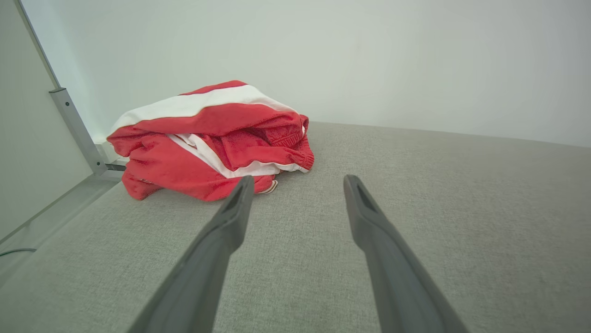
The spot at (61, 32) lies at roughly 65.3 cm from the camera.
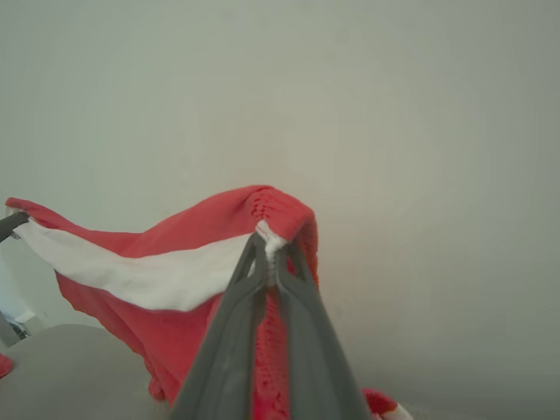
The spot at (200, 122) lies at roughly 38.3 cm from the camera.
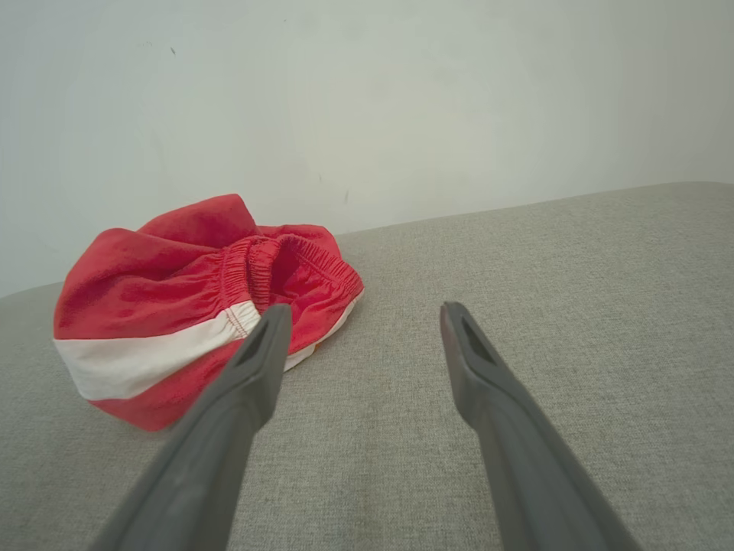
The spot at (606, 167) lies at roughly 53.1 cm from the camera.
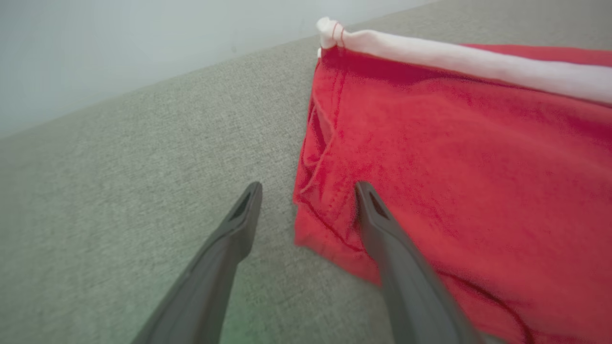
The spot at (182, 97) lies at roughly 17.3 cm from the camera.
